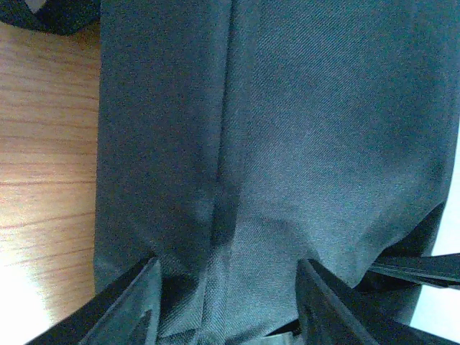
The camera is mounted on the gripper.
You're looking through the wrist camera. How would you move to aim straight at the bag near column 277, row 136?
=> right 1.7 centimetres, then up 4.1 centimetres
